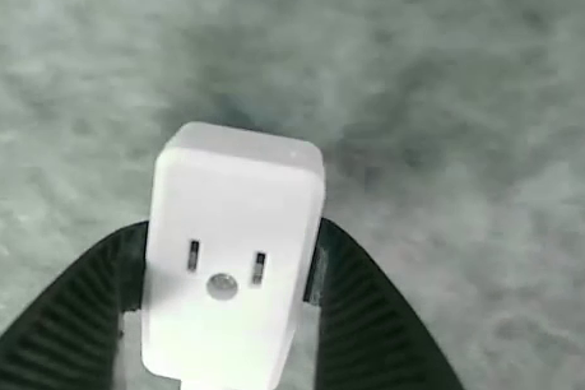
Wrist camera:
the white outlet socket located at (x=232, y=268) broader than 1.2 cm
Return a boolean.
True
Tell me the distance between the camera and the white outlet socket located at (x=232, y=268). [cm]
10.9
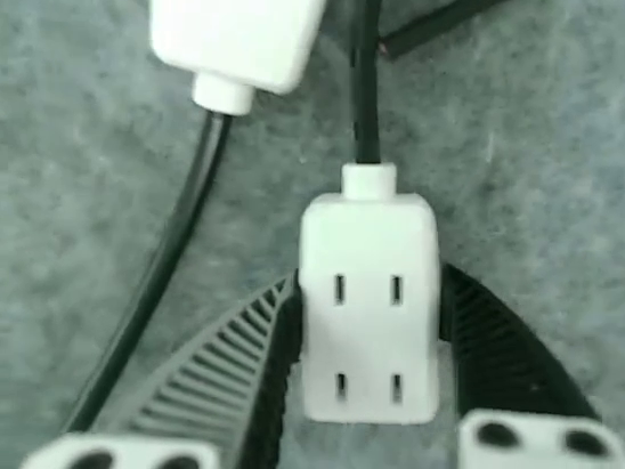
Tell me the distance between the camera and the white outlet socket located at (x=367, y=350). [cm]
10.9
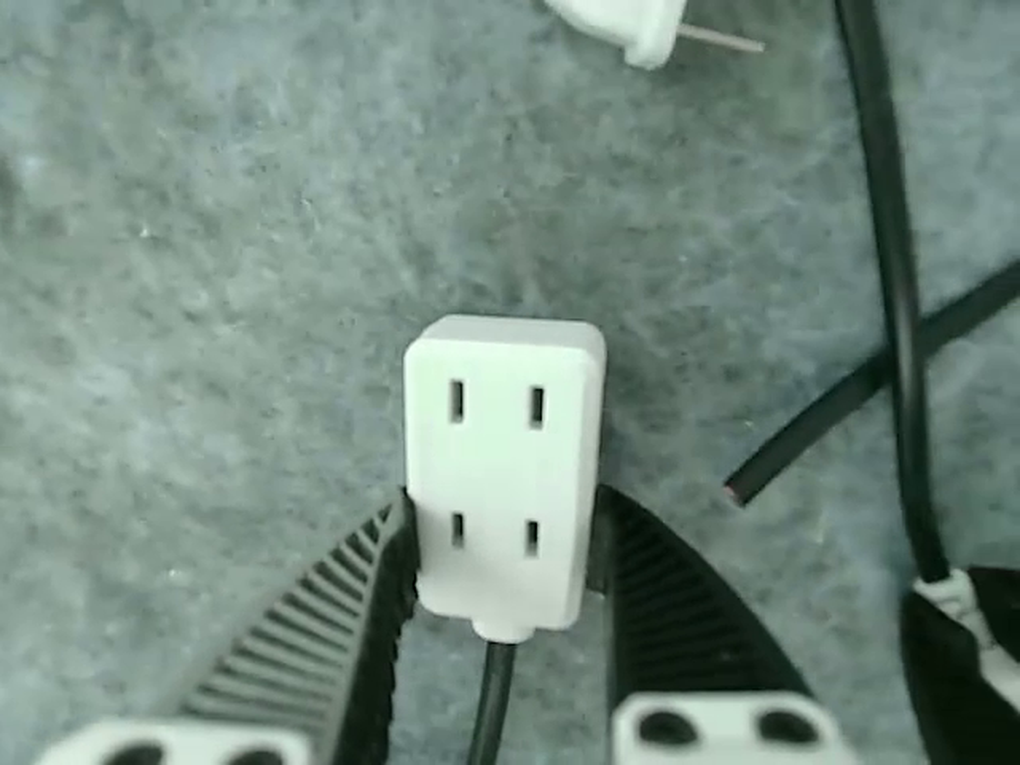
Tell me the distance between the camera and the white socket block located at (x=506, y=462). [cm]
10.9
